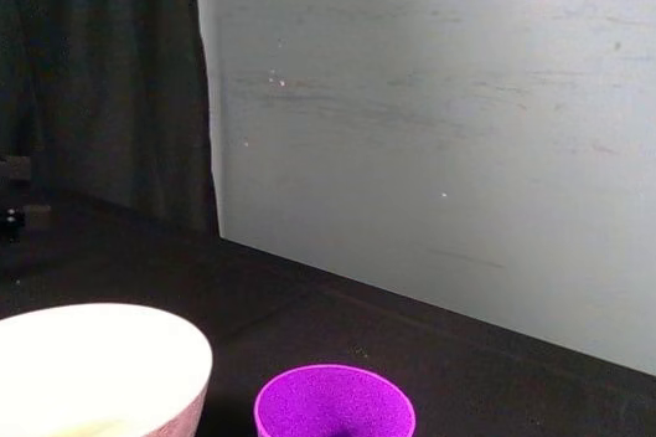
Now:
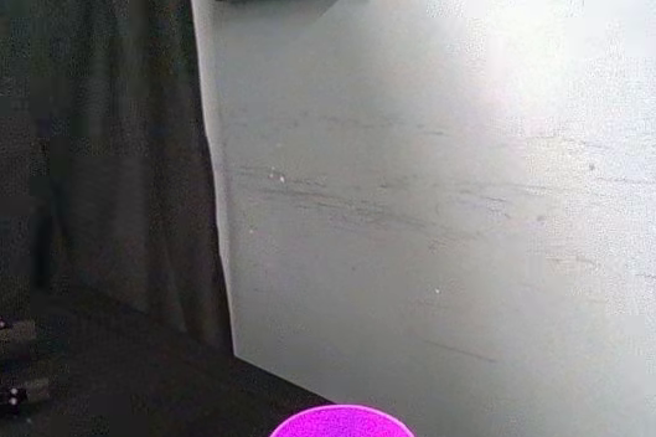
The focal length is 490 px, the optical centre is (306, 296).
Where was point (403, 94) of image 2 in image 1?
out of view
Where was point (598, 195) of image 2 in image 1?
[622, 77]
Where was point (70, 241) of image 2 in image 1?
[51, 141]
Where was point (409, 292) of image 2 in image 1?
[414, 198]
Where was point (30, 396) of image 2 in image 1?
[28, 222]
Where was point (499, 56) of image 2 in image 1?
out of view
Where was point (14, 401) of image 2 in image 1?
[11, 219]
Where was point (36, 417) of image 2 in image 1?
[29, 279]
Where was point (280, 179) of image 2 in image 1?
[280, 83]
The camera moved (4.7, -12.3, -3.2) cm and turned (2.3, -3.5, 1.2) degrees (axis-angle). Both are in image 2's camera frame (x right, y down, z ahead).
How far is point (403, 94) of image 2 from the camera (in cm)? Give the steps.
Same point in image 1: out of view, so can't triangulate
Estimated depth ≈ 71.1 cm
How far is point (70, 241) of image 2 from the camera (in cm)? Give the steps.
Same point in image 1: (51, 141)
Lens distortion: small
With the camera's turn undone = (51, 141) rotated by (-2.3, 3.5, -1.2) degrees = (88, 171)
Shift in y = 171 - 241 = -70 px
Pixels from centre = 171 - 296 = -125 px
Depth = (focal length * move down - pixels from centre * move ahead) / shift = (490 * (-12.3) - (-125) * (-3.2)) / (-70) = (-6027 - 400) / (-70) = -6427 / (-70) = 91.8 cm
